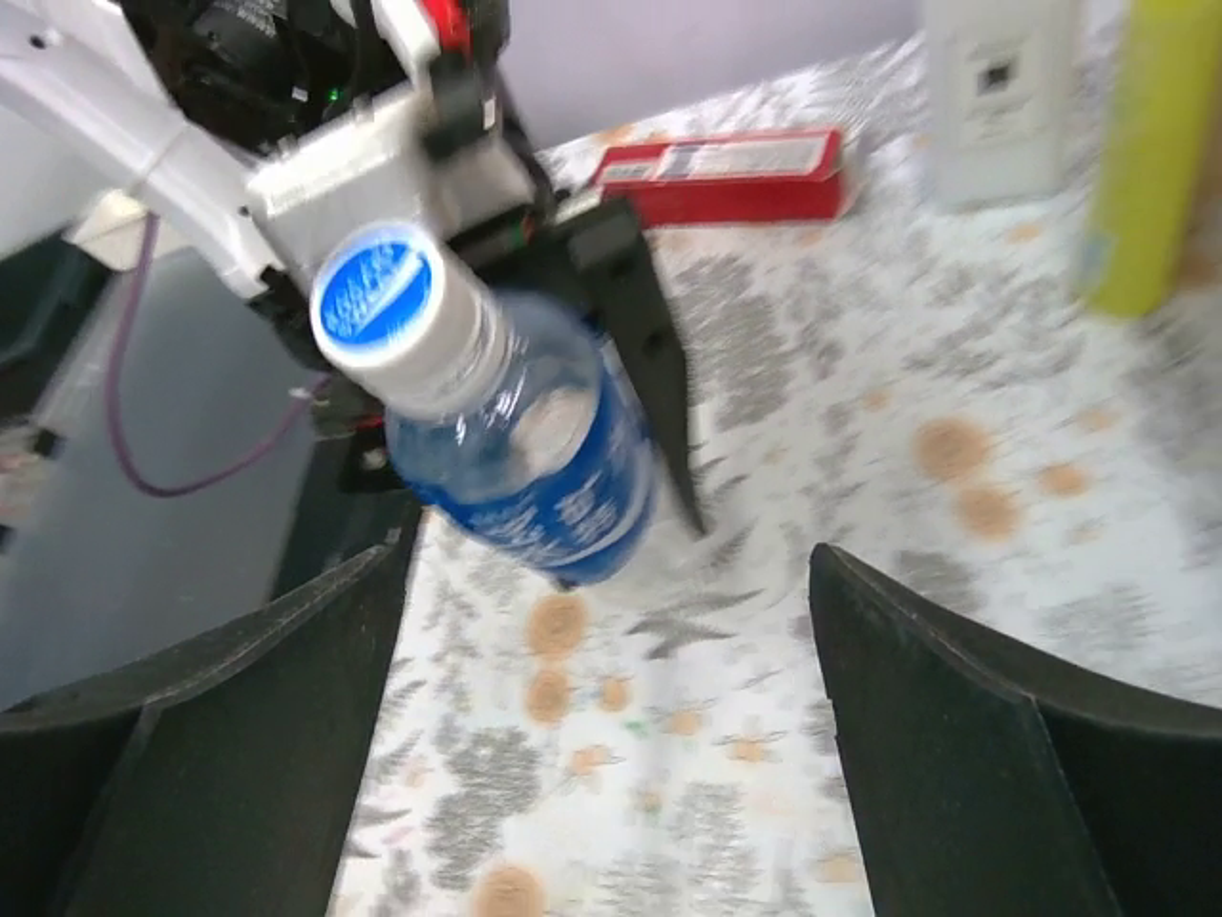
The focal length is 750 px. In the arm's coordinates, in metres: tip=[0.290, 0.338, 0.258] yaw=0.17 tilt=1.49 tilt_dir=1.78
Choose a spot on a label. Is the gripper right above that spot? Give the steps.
Label: at (795, 157)
Going straight down, the gripper lands at: (827, 799)
Error right in the picture ~ 0.049 m, ignoring height (the point only appears left of the landing spot because of the viewpoint)
Error up in the picture ~ 0.389 m
Picture right, in the arm's axes = (cos(yaw), sin(yaw)) = (cos(0.17), sin(0.17)) = (0.986, 0.169)
Picture up, in the arm's axes = (-sin(yaw), cos(yaw)) = (-0.169, 0.986)
Move = error right * picture right + error up * picture up = 0.049 * (0.986, 0.169) + 0.389 * (-0.169, 0.986) = (-0.017, 0.392) m
Target = tip + move = (0.290, 0.338) + (-0.017, 0.392) = (0.273, 0.730) m
Length of the move = sqrt((-0.017)**2 + 0.392**2) = 0.392 m
Lined up (within 0.02 m)? 0.392 >= 0.02, so no
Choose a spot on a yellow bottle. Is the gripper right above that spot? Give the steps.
Yellow bottle: at (1165, 106)
Going straight down, the gripper lands at: (827, 799)
Error right in the picture ~ 0.193 m
Error up in the picture ~ 0.221 m
Picture right, in the arm's axes = (cos(yaw), sin(yaw)) = (cos(0.17), sin(0.17)) = (0.986, 0.169)
Picture up, in the arm's axes = (-sin(yaw), cos(yaw)) = (-0.169, 0.986)
Move = error right * picture right + error up * picture up = 0.193 * (0.986, 0.169) + 0.221 * (-0.169, 0.986) = (0.153, 0.251) m
Target = tip + move = (0.290, 0.338) + (0.153, 0.251) = (0.443, 0.589) m
Length of the move = sqrt(0.153**2 + 0.251**2) = 0.294 m
Lined up (within 0.02 m)? 0.294 >= 0.02, so no
